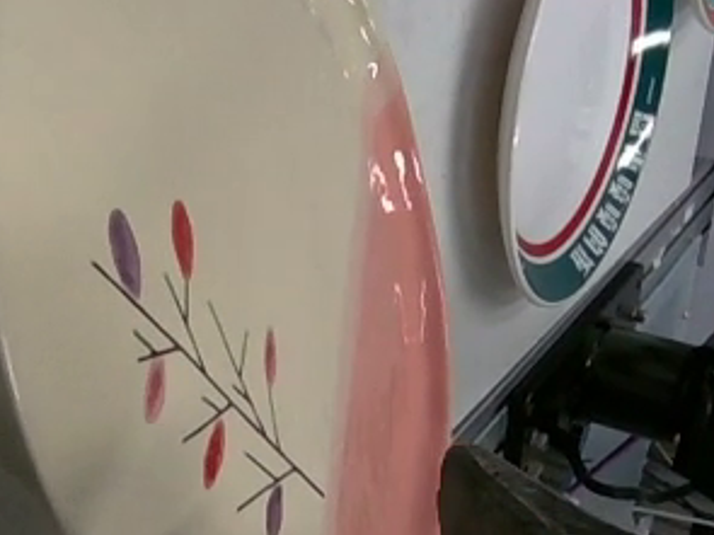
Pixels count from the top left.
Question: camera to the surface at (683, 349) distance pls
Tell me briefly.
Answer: Depth: 0.580 metres.

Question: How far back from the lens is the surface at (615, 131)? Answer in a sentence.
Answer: It's roughly 0.534 metres from the lens.

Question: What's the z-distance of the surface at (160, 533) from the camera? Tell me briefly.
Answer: Somewhere near 0.160 metres.

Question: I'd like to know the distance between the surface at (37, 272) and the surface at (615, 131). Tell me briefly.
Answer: Roughly 0.440 metres.

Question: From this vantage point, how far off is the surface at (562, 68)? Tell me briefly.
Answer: Close to 0.469 metres.

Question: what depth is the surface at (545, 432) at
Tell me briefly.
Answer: 0.576 metres.

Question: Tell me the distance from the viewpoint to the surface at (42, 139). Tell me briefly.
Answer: About 0.149 metres.

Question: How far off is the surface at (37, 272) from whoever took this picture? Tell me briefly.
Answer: Somewhere near 0.139 metres.

